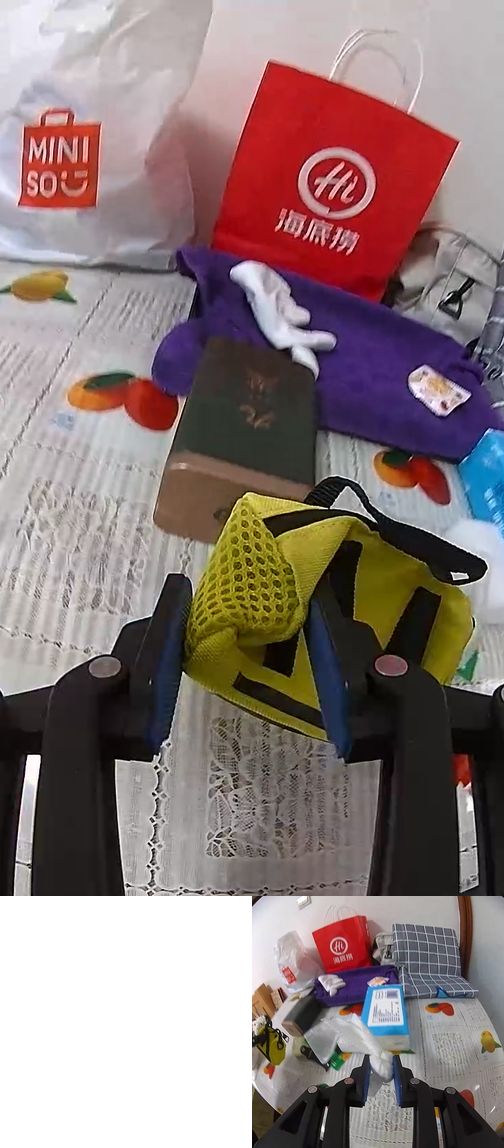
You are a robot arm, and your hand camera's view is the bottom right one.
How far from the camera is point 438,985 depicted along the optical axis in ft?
1.05

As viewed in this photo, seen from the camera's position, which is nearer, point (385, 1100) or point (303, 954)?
point (385, 1100)

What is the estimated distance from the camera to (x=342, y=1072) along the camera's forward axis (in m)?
0.22

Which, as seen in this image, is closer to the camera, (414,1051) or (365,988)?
(414,1051)

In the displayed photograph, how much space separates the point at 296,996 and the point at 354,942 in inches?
15.30

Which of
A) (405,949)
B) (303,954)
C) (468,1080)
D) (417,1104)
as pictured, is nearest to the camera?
(417,1104)

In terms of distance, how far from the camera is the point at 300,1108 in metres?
0.04

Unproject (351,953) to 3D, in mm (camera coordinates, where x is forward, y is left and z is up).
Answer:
(447, 115, 298)

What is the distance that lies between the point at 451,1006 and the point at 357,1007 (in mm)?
270

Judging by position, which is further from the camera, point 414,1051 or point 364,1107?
point 414,1051

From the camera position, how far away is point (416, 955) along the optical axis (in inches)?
14.41

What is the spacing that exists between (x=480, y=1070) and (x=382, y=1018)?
0.756 feet

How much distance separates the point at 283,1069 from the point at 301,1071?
7.7cm

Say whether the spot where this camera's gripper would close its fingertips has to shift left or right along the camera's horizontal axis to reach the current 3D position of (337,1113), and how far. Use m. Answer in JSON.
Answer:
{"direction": "left", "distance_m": 0.026}

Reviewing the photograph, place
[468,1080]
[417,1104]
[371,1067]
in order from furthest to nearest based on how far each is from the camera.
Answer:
[468,1080]
[371,1067]
[417,1104]

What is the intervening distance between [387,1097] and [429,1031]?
6.45 inches

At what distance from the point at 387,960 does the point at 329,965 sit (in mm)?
283

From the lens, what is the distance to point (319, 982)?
18.46 inches

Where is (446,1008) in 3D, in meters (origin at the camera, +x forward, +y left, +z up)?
(0.287, -0.185, 0.040)

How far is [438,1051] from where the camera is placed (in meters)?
0.21

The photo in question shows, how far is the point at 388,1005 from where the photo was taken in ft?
0.79

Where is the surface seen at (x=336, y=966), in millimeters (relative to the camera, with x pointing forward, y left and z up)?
(500, 198, 263)

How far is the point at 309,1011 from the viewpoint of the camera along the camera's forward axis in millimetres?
316

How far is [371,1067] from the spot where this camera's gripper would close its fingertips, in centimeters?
2.9

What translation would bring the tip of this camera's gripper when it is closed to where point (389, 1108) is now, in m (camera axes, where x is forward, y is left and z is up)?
(0.031, -0.011, -0.097)

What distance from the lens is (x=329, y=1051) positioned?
241mm

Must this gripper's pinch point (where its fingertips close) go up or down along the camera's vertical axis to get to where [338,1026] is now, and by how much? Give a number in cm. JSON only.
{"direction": "up", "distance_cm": 3.8}
